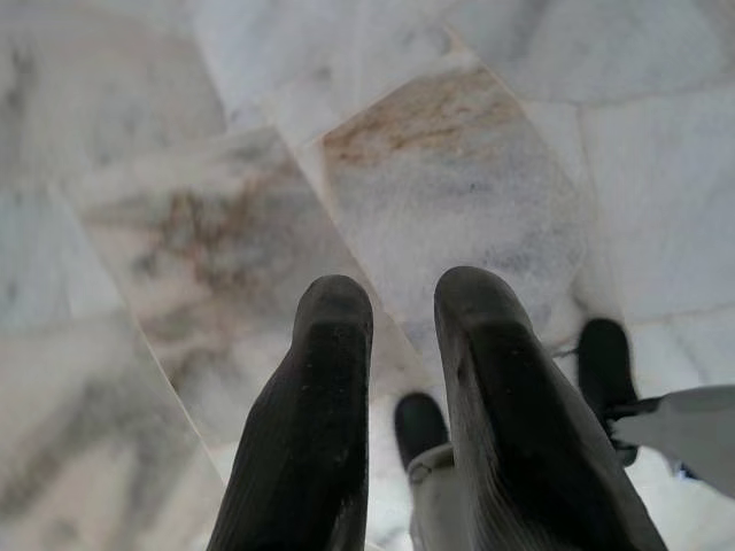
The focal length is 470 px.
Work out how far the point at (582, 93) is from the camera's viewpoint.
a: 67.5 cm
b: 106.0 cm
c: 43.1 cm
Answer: a
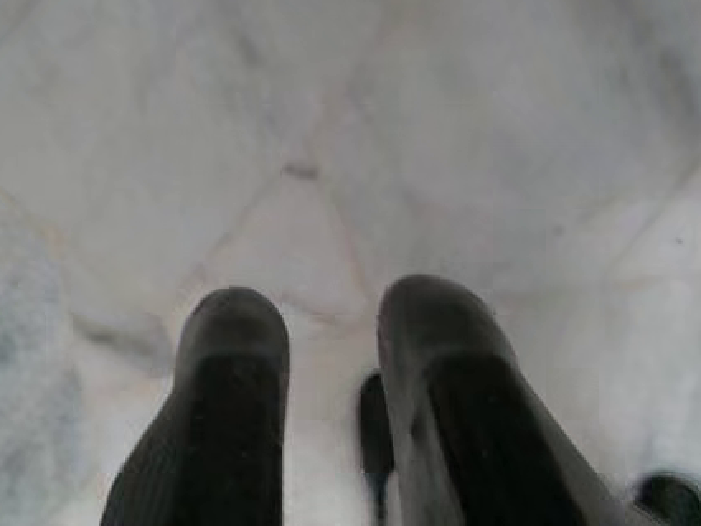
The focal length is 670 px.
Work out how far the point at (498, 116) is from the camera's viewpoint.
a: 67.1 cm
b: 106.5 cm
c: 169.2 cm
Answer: a
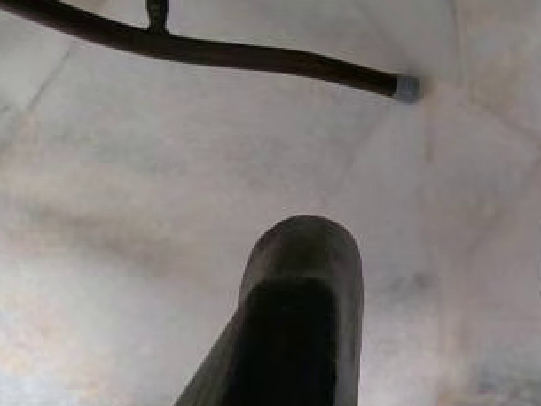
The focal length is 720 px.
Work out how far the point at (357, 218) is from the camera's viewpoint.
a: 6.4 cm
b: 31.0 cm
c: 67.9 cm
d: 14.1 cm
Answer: c
